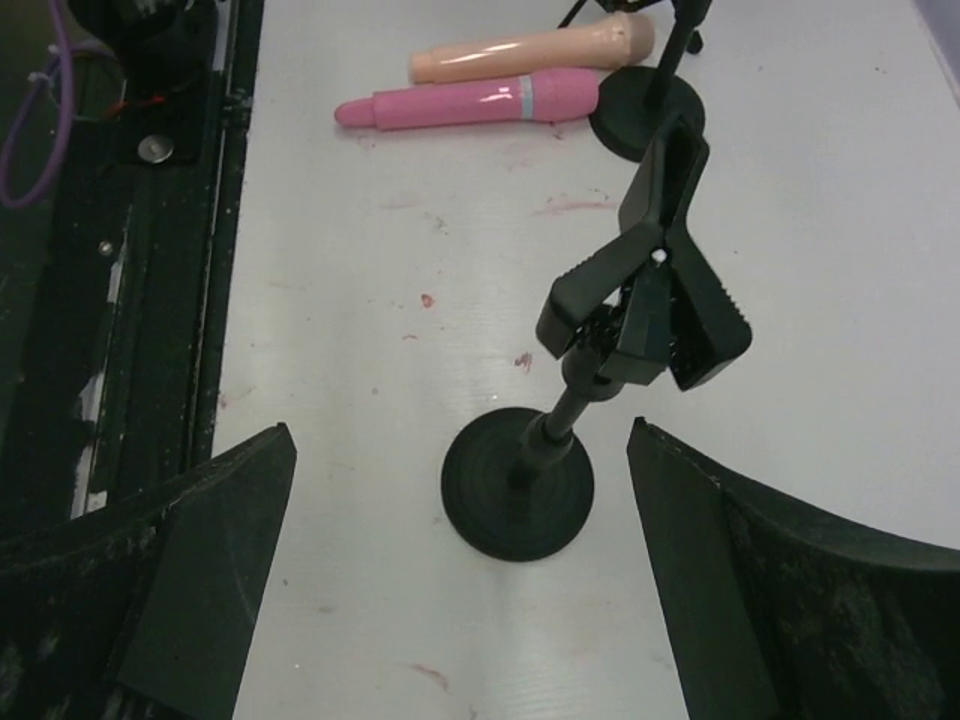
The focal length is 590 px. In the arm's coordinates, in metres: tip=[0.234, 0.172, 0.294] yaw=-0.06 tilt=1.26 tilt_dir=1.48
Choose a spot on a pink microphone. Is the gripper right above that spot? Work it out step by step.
Pink microphone: at (480, 102)
Where the gripper would land: (446, 543)
Gap right in the picture ≈ 0.026 m
Gap up in the picture ≈ 0.373 m
Picture right, in the arm's axes = (cos(yaw), sin(yaw)) = (cos(-0.06), sin(-0.06)) = (0.998, -0.060)
Picture up, in the arm's axes = (-sin(yaw), cos(yaw)) = (0.060, 0.998)
Move = gap right * picture right + gap up * picture up = 0.026 * (0.998, -0.060) + 0.373 * (0.060, 0.998) = (0.048, 0.371) m
Goal = tip + move = (0.234, 0.172) + (0.048, 0.371) = (0.282, 0.543) m
Distance to move = sqrt(0.048^2 + 0.371^2) = 0.374 m
Lined up (within 0.02 m)? 0.374 >= 0.02, so no
